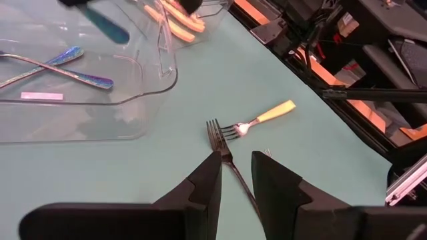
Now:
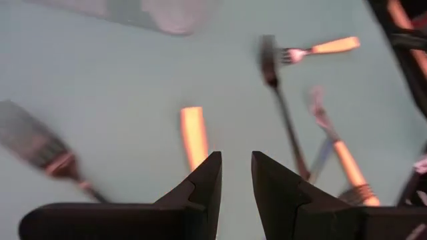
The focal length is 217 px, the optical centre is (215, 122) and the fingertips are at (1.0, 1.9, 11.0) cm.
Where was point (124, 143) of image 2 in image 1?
out of view
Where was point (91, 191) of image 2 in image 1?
out of view
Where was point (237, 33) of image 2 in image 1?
[185, 124]
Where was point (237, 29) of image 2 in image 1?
[184, 121]
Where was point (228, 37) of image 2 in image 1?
[178, 129]
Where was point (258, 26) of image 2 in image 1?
[203, 113]
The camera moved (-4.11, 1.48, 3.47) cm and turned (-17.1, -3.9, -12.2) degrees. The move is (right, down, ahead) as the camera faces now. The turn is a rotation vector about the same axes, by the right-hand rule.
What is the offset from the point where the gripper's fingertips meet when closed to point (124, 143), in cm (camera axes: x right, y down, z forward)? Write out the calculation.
Same point in image 1: out of view, so can't triangulate
Depth by eye: about 19.3 cm
Right of the camera = (x - centre x) * depth / focal length = (124 - 215) * 19.3 / 217 = -8.1 cm
Down from the camera = (y - centre y) * depth / focal length = (143 - 122) * 19.3 / 217 = 1.9 cm
Offset = (right, down, depth) - fingertips = (-8.1, 1.9, 19.3) - (1.0, 1.9, 11.0) = (-9.1, 0.0, 8.3) cm
Between the fingers? no
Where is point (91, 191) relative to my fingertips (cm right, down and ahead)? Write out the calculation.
Same point in image 1: out of view, so can't triangulate
Depth by eye: about 17.4 cm
Right of the camera = (x - centre x) * depth / focal length = (91 - 215) * 17.4 / 217 = -9.9 cm
Down from the camera = (y - centre y) * depth / focal length = (191 - 122) * 17.4 / 217 = 5.5 cm
Offset = (right, down, depth) - fingertips = (-9.9, 5.5, 17.4) - (1.0, 1.9, 11.0) = (-10.9, 3.6, 6.4) cm
Between the fingers? no
